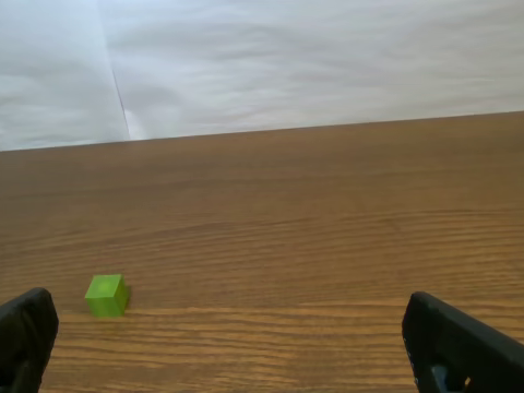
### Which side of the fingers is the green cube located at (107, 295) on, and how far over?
4.5 in to the left, approximately.

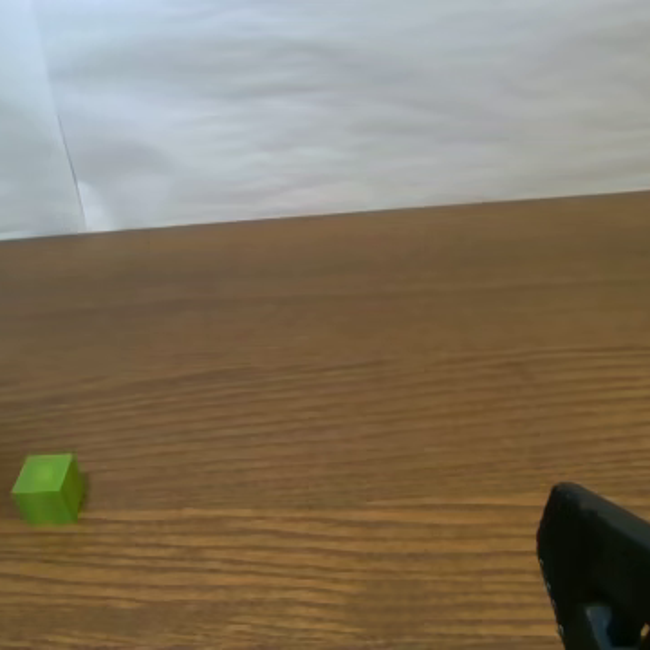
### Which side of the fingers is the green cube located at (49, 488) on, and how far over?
4.5 in to the left, approximately.

